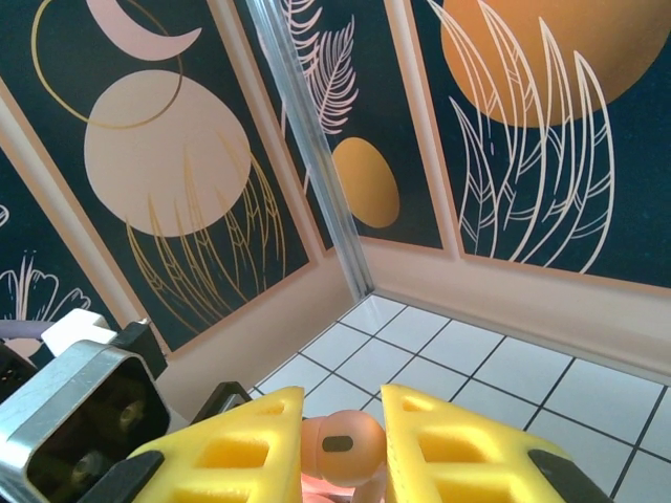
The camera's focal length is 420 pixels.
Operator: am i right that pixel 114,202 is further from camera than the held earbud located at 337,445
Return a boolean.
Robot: true
